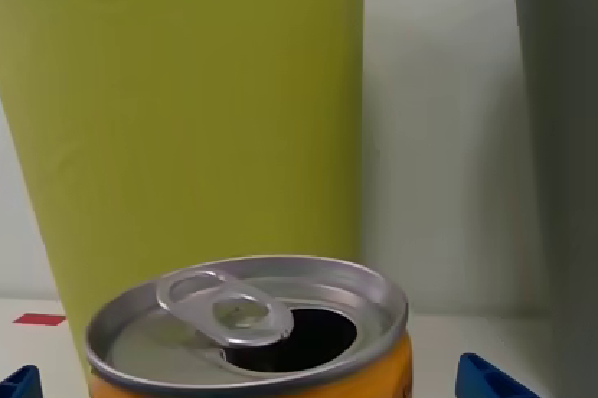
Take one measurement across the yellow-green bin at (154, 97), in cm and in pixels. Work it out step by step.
Physical span ≈ 16.5 cm
Edges: (20, 156), (361, 44)
Span in pixels = √((361 - 20)² + (156 - 44)²) = 359 px
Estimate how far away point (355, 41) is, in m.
0.26
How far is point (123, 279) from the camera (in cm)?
25.2
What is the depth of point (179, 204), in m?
0.23
